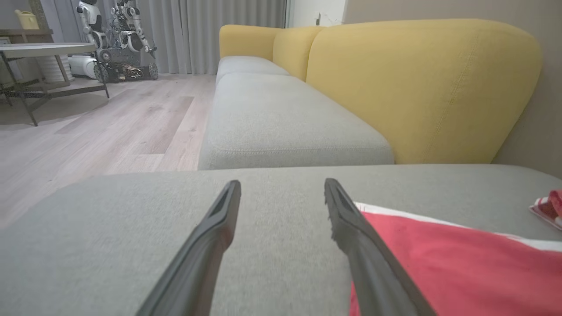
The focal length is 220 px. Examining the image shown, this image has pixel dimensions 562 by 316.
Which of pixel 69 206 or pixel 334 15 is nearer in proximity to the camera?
pixel 69 206

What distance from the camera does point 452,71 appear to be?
1.674ft

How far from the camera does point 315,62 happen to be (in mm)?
1327

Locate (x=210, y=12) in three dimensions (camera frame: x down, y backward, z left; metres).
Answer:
(-2.164, -2.937, 0.989)

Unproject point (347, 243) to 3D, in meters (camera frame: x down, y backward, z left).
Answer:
(0.029, -0.080, -0.025)

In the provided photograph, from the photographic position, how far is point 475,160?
2.054 feet

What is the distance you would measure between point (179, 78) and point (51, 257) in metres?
3.22

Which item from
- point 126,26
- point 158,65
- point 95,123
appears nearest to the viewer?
point 95,123

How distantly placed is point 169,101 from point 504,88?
217.7 centimetres

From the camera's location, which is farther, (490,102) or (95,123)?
(95,123)

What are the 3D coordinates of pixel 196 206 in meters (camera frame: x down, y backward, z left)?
(0.053, -0.286, 0.113)

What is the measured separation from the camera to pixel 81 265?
0.20m

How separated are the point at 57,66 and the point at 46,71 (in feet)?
0.57

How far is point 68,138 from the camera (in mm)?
1209

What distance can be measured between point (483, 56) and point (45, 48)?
220.2 centimetres

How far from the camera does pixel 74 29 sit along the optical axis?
265.2 cm

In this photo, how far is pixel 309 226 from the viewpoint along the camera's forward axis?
261 millimetres

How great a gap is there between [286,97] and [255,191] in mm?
616

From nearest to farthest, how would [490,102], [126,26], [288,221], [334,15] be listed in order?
1. [288,221]
2. [490,102]
3. [334,15]
4. [126,26]

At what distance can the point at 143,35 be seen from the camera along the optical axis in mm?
2575

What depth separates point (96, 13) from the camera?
2.45 metres

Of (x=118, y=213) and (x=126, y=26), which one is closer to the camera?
(x=118, y=213)

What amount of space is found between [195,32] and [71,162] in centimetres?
279.3
